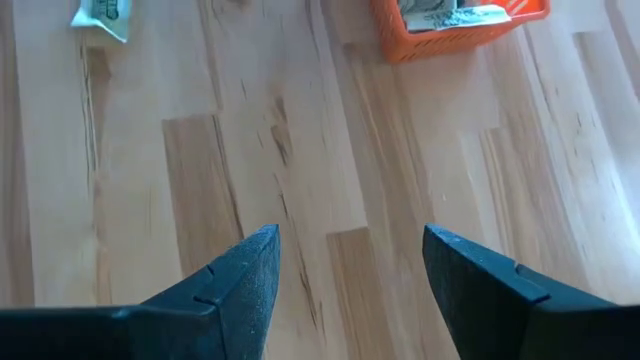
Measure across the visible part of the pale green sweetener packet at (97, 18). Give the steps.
Physical span ≈ 3.7 cm
Edges: (74, 16), (128, 21)
Apparent span = √((128 - 74)² + (21 - 16)²) = 54 px
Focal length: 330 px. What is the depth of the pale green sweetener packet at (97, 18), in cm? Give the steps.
Distance from the camera = focal length × physical span / apparent span = 330 × 3.7 / 54 = 22.6 cm
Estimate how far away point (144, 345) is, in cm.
3.9
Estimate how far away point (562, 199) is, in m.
0.263
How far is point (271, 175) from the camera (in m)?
0.235
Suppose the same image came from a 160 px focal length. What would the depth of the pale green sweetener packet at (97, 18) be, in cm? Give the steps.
Distance from the camera = focal length × physical span / apparent span = 160 × 3.7 / 54 = 11.0 cm
